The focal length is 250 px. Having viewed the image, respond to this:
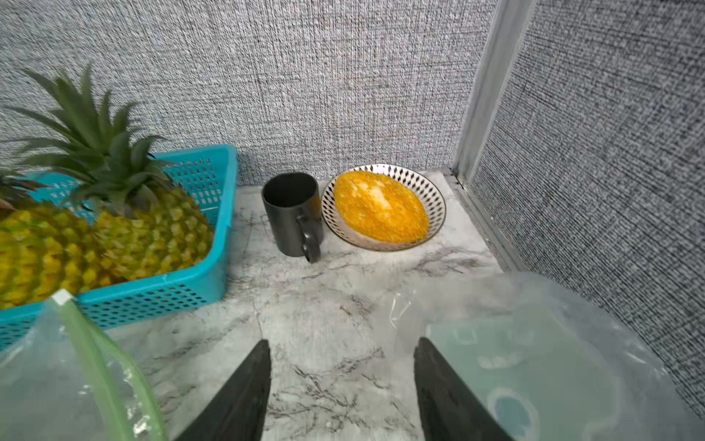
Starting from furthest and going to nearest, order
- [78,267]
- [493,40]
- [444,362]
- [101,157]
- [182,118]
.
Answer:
[182,118] > [493,40] > [78,267] > [101,157] > [444,362]

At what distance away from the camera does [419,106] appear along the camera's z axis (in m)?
0.50

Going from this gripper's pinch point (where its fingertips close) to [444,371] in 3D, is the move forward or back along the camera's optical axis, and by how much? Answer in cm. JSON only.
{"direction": "back", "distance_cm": 1.7}

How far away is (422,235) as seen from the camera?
14.66 inches

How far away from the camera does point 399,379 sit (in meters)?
0.27

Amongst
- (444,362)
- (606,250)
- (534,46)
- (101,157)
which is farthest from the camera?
(534,46)

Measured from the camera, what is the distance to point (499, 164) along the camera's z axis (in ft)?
1.57

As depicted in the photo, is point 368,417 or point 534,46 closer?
point 368,417

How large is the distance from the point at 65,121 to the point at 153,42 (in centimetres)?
26.7

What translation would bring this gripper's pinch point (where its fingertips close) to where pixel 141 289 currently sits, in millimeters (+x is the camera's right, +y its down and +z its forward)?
(-197, 17, 145)

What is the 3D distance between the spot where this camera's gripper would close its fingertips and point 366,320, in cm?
23.8

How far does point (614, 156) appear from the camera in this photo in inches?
11.32

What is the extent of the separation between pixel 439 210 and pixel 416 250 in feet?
0.25

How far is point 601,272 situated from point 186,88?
0.68 meters

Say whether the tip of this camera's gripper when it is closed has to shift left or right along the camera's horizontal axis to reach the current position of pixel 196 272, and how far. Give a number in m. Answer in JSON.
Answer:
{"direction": "left", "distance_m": 0.150}

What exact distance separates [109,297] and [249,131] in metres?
0.35

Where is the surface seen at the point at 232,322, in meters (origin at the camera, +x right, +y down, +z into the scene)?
(-0.145, 0.132, 0.323)

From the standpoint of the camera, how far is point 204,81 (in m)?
0.44

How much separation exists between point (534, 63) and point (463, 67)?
11.2cm

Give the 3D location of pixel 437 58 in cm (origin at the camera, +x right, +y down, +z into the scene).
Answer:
(17.0, -26.3, 44.6)

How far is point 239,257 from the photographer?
39.7 cm

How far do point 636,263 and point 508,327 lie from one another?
14.8cm

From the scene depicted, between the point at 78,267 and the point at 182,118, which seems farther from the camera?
the point at 182,118

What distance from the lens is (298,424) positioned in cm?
24.7

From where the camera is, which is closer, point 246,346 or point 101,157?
point 101,157

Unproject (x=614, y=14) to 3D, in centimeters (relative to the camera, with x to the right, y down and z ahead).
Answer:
(30.7, -21.0, 27.8)

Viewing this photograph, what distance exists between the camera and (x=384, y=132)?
1.712 ft
